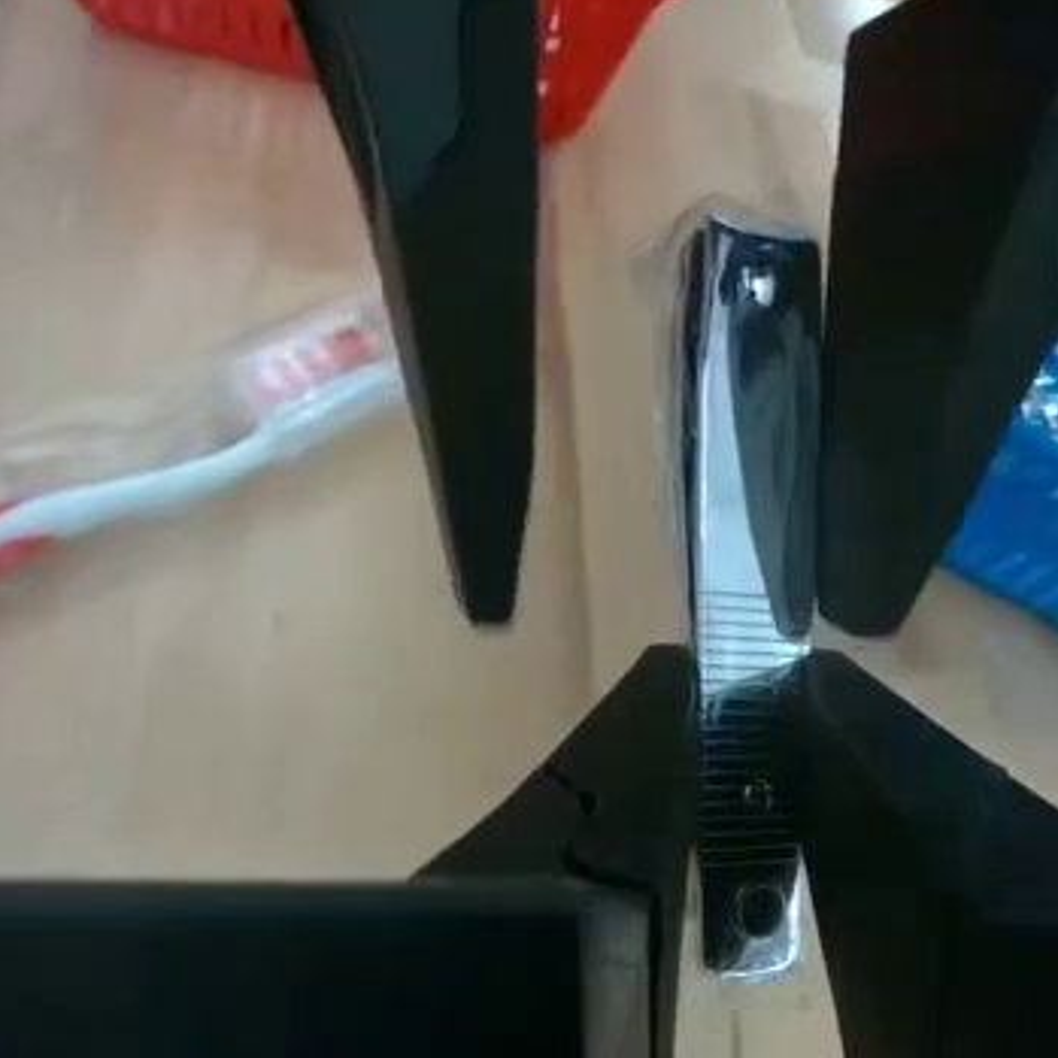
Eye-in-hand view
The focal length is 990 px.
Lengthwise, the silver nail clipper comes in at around 0.076 meters.
